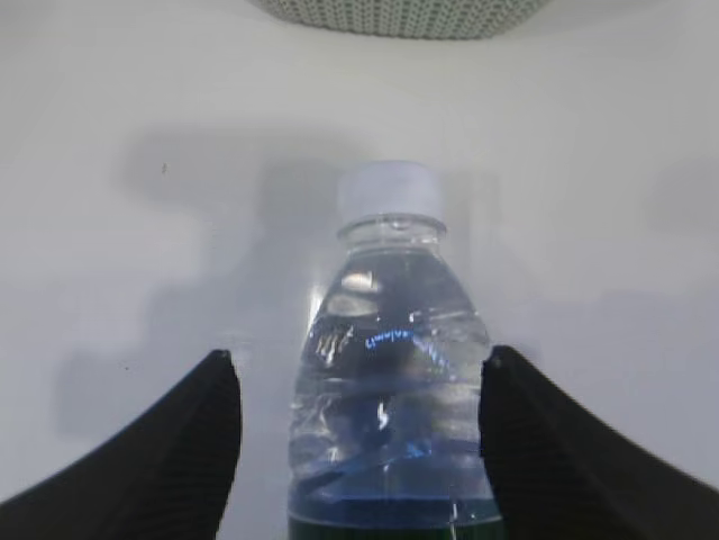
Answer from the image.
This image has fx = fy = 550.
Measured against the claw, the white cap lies right.
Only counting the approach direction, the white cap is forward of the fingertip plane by 9 cm.
